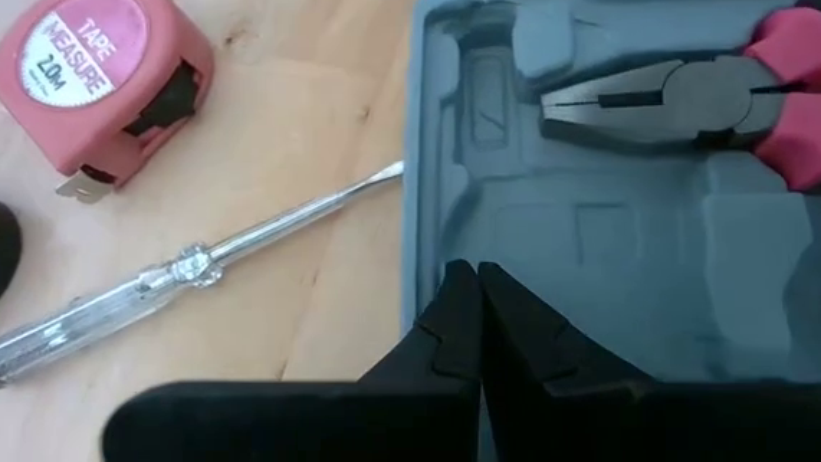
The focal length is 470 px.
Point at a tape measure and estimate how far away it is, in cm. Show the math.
Location: (101, 59)
Edges: (30, 137), (175, 6)
Size in the image = √((175 - 30)² + (137 - 6)²) = 195 px
True size ≈ 5.5 cm
Distance from the camera = focal length · true size / size in the image = 470 · 5.5 / 195 = 13.3 cm
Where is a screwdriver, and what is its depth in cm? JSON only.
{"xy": [12, 354], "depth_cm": 12.4}
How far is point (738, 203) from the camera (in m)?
0.111
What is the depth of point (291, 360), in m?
0.123
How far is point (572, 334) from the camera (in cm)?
7.0
